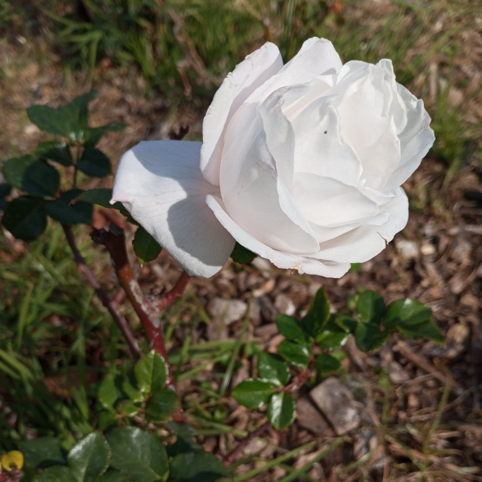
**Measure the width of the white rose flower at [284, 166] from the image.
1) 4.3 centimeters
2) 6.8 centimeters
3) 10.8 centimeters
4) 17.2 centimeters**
3) 10.8 centimeters

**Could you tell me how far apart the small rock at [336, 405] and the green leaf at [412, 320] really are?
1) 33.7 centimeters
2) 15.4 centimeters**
2) 15.4 centimeters

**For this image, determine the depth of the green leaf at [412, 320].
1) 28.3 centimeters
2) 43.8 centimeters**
1) 28.3 centimeters

